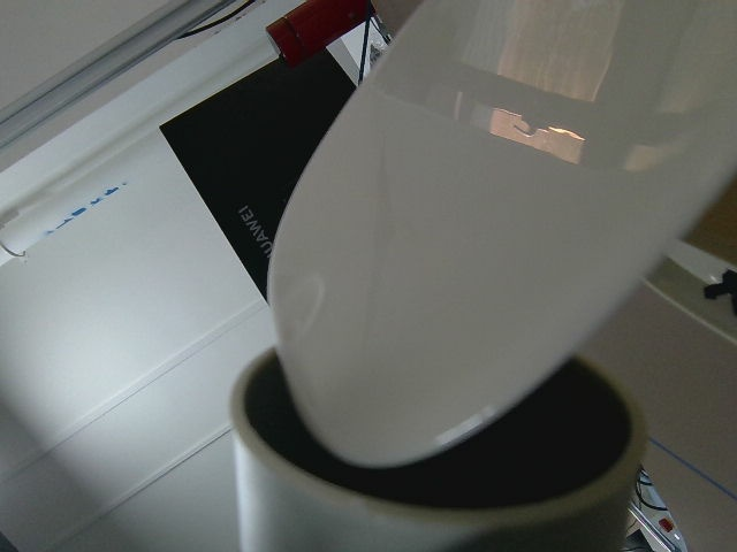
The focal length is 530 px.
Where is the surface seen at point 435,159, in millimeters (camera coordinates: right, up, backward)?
(13, 23, -107)

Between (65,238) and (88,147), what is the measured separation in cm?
62.3

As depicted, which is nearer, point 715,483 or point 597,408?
point 597,408

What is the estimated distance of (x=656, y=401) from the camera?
24.73 inches

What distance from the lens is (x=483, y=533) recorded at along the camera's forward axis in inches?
3.08

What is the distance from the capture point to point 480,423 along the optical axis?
70 mm

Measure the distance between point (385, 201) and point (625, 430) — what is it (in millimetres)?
69

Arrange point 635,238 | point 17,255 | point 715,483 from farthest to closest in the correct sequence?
point 17,255 → point 715,483 → point 635,238

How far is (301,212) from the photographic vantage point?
0.434 feet

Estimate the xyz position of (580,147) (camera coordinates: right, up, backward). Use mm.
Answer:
(34, 20, -86)

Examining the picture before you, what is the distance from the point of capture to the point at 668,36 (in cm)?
8.7

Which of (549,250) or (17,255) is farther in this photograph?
(17,255)

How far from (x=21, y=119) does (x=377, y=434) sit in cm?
69.8

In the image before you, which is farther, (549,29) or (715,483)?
(715,483)

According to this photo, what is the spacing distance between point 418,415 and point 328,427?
0.059 ft

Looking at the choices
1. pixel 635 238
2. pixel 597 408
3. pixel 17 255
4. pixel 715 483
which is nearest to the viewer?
pixel 635 238

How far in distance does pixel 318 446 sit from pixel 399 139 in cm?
7.6

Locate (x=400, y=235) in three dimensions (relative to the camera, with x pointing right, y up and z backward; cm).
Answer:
(0.6, 0.7, -10.1)

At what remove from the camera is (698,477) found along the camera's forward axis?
65.5 cm

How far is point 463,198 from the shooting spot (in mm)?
95

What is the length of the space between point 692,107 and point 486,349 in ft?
0.154

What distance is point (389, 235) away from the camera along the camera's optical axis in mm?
102

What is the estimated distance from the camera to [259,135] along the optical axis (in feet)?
2.907
